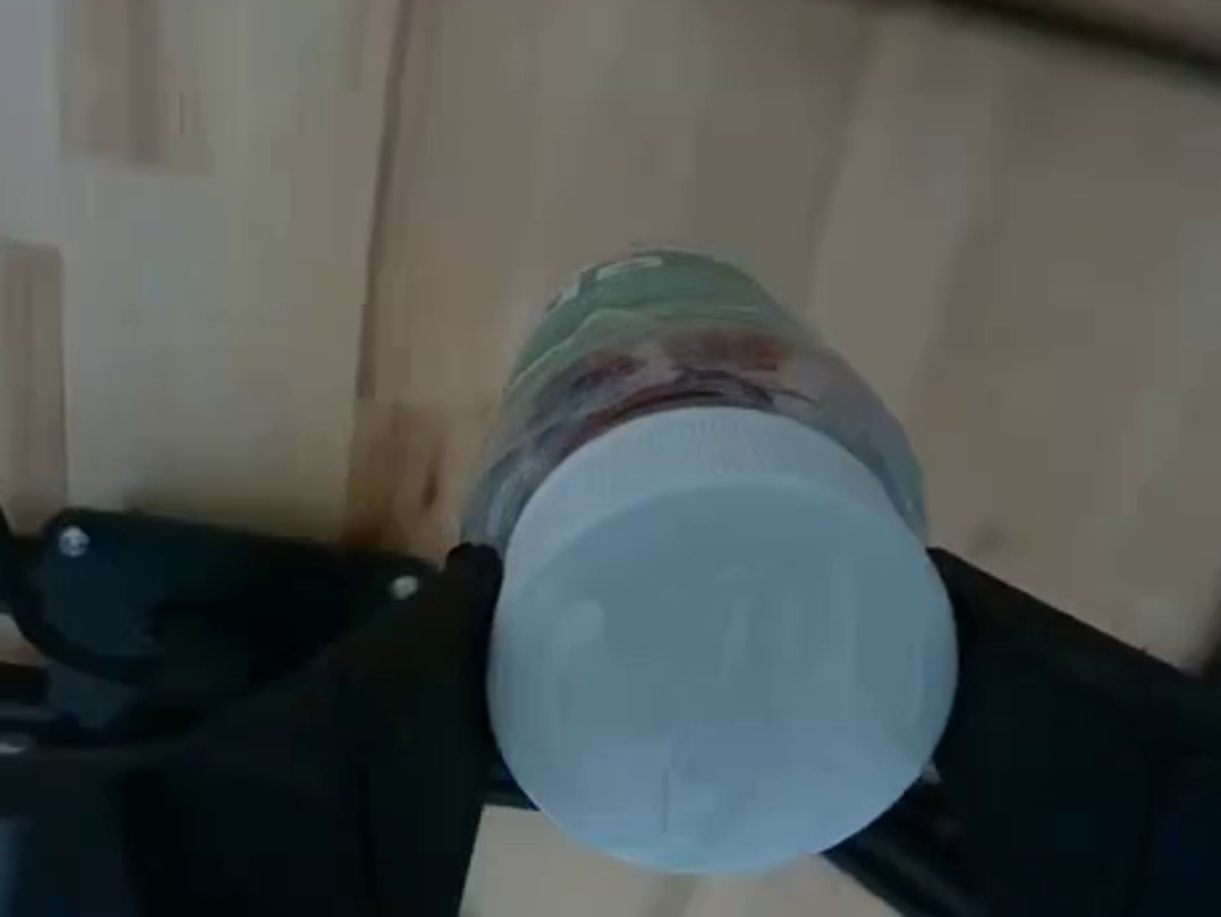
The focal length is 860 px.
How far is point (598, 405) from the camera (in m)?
0.109
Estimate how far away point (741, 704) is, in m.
0.091
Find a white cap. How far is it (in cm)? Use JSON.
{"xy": [725, 654], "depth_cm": 8.9}
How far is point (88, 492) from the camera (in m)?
0.294
